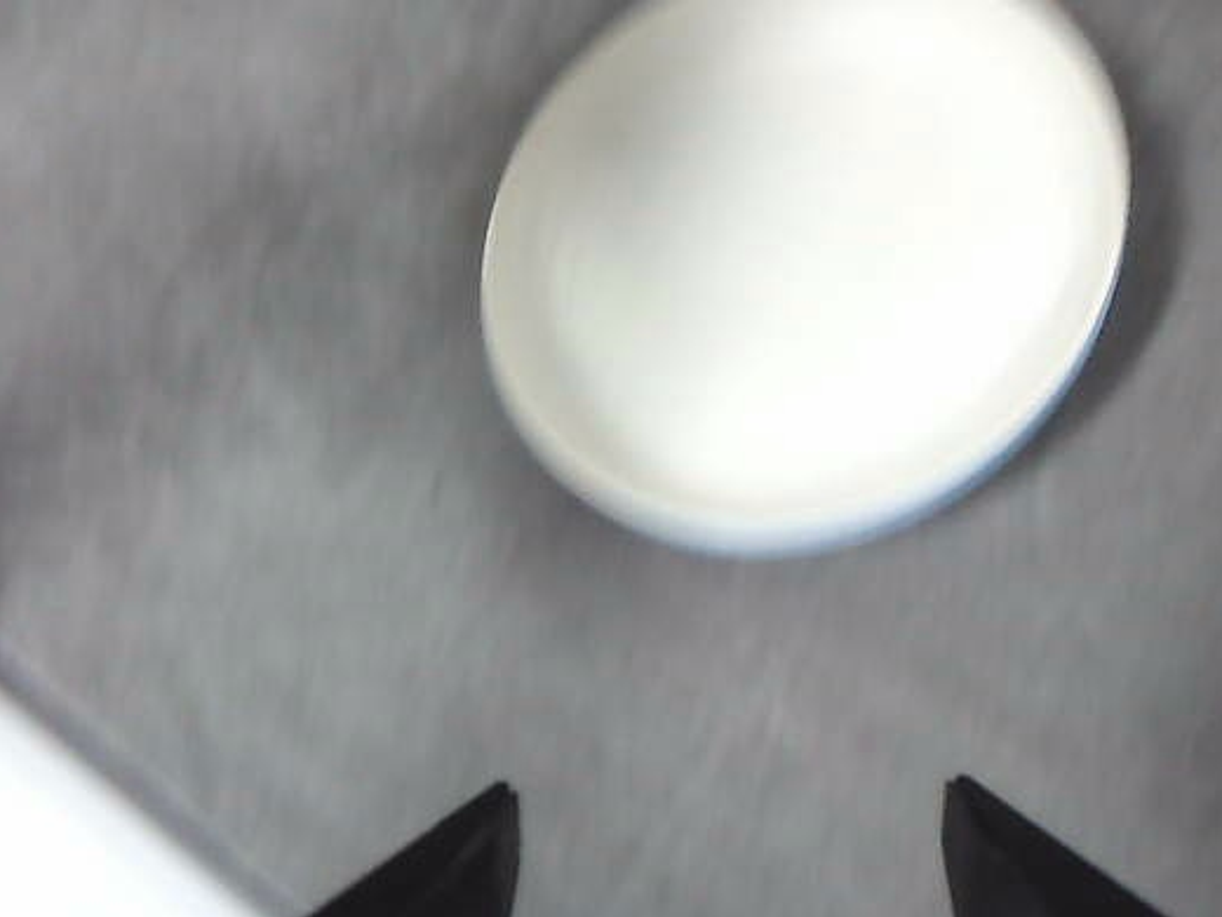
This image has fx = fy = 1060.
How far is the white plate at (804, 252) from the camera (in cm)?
33.6
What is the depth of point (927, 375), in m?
0.324
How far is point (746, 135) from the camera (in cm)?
36.8
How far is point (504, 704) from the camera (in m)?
0.354
